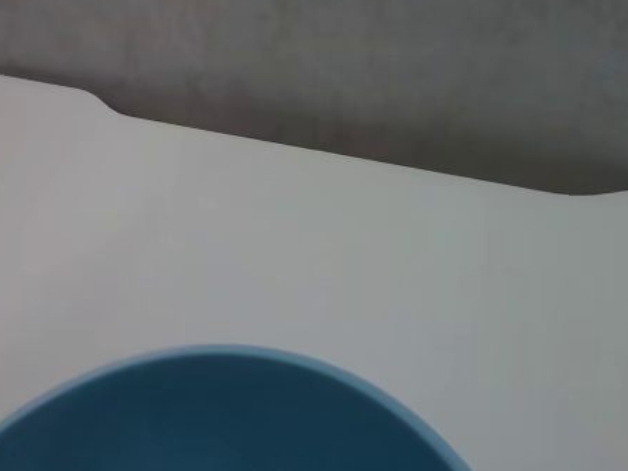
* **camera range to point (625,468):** 35.3 cm
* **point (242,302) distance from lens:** 43.8 cm
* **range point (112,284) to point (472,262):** 19.3 cm
